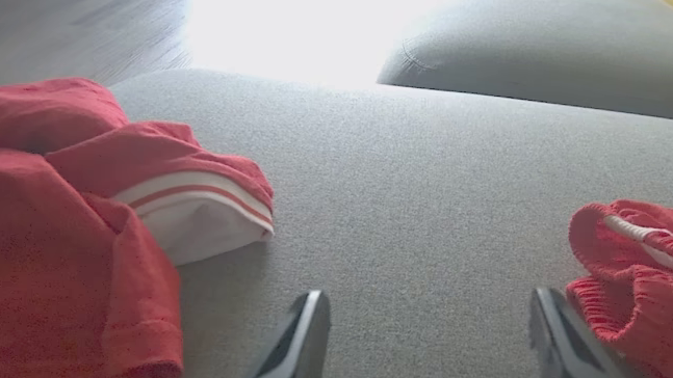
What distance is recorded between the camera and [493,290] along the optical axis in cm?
22.7

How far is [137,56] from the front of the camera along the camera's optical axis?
1538mm

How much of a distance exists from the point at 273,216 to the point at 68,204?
9.4 cm

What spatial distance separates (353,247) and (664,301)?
142 millimetres

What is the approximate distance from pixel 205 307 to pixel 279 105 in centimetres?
21.5

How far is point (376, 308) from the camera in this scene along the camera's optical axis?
0.22 m

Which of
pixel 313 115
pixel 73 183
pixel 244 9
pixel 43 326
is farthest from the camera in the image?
pixel 244 9

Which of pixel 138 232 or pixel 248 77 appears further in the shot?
pixel 248 77

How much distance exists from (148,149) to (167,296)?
0.07m

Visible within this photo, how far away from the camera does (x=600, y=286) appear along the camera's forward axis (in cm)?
19.3

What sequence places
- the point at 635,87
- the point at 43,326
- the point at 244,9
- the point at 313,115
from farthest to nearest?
the point at 244,9 → the point at 635,87 → the point at 313,115 → the point at 43,326

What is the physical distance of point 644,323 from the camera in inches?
6.24

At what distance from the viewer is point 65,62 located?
148.0 centimetres

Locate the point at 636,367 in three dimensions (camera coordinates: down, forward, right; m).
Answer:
(0.072, 0.184, 0.122)

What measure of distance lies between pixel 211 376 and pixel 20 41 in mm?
1681

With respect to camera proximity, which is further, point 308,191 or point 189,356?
point 308,191

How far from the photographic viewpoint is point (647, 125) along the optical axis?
402 millimetres

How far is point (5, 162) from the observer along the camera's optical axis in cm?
22.4

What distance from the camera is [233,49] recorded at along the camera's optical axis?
1.63m

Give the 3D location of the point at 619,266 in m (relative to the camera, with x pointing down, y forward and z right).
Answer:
(0.031, 0.194, 0.117)

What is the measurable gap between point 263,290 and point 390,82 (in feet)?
1.58

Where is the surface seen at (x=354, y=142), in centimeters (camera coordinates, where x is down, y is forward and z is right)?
(-3.0, 34.9, 1.3)

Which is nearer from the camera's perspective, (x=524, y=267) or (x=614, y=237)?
(x=614, y=237)
